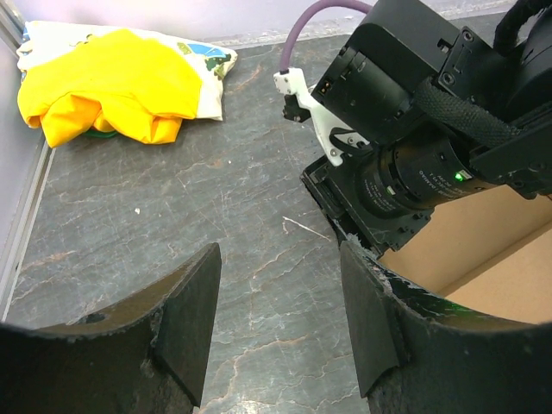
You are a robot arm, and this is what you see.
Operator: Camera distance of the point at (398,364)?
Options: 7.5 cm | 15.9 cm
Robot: 7.5 cm
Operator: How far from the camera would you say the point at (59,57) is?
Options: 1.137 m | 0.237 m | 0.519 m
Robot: 0.519 m
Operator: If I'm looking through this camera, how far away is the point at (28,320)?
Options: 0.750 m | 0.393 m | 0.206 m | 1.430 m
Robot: 0.393 m
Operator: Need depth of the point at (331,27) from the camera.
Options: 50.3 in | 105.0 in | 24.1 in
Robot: 24.1 in
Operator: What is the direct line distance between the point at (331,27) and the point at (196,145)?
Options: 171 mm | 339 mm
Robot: 339 mm
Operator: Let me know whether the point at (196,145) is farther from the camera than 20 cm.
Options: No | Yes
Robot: Yes
